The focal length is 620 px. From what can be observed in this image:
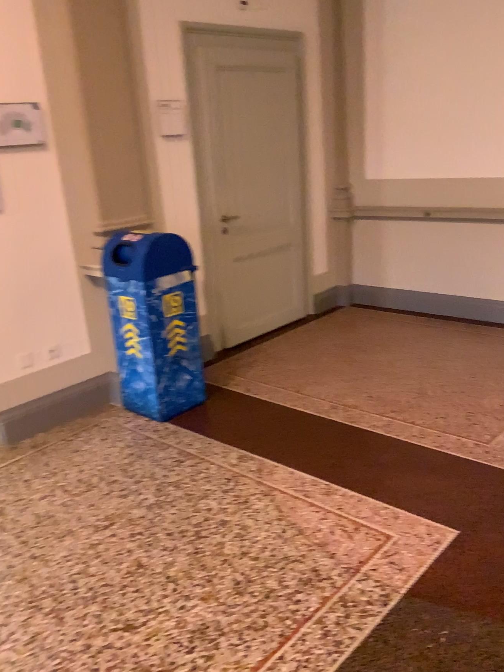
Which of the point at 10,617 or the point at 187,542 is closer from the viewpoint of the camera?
the point at 10,617

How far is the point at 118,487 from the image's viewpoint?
290cm

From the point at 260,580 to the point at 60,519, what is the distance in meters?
0.98

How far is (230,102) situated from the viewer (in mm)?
4437

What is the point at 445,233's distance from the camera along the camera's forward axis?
4963 mm

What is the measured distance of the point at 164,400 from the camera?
141 inches

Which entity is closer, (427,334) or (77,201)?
(77,201)

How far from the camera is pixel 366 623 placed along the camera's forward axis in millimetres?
2004

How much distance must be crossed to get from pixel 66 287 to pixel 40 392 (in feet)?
2.09

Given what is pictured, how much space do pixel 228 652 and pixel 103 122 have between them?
115 inches

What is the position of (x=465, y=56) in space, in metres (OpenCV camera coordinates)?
(1.55, -2.04, 4.52)

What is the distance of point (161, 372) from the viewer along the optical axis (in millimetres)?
3542

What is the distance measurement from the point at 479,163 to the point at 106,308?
9.75 feet

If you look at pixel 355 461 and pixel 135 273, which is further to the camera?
pixel 135 273

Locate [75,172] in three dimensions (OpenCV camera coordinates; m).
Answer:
(-1.03, -0.95, 3.58)

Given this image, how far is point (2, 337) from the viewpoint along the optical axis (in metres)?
3.39

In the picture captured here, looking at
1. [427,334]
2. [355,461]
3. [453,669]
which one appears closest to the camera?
[453,669]

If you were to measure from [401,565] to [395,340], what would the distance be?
8.42ft

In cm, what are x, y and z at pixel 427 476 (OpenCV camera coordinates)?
(80, 64, 282)

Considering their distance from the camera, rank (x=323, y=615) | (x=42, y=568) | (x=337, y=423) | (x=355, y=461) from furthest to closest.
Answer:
(x=337, y=423) → (x=355, y=461) → (x=42, y=568) → (x=323, y=615)

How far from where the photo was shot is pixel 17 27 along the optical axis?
319cm

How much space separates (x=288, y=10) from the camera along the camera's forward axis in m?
4.87

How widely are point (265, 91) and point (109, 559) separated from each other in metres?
3.66
